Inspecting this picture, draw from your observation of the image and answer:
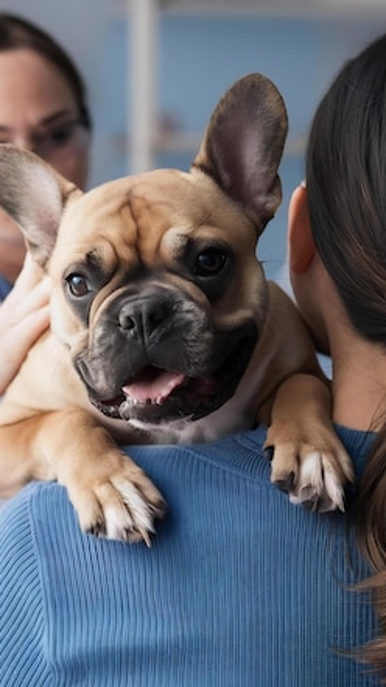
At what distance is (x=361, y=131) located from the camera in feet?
2.37

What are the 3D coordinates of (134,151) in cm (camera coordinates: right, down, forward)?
(-21, -68, 418)

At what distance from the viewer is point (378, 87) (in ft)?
2.41

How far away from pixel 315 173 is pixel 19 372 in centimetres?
40

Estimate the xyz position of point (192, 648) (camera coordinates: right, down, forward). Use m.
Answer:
(0.00, 0.18, 0.69)

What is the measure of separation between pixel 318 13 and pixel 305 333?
3.70 m

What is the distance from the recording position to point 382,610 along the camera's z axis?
0.68 metres

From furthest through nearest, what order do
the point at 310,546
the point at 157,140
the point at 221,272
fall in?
1. the point at 157,140
2. the point at 221,272
3. the point at 310,546

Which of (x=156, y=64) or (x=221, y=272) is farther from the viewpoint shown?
(x=156, y=64)

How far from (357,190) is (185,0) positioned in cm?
383

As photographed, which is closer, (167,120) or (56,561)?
(56,561)

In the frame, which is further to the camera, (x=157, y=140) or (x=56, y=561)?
(x=157, y=140)

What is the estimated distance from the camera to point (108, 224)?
2.96 feet

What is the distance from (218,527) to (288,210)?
0.25 m

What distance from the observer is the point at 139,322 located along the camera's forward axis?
0.81 meters

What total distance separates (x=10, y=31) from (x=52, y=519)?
3.22ft

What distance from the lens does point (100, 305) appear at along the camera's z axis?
2.86 ft

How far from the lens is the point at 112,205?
3.01ft

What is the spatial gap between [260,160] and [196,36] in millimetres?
3973

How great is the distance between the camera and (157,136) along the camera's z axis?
423cm

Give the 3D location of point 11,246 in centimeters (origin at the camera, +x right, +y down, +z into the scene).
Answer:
(-23, -12, 147)

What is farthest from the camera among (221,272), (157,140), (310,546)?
(157,140)

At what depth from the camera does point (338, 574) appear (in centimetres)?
68
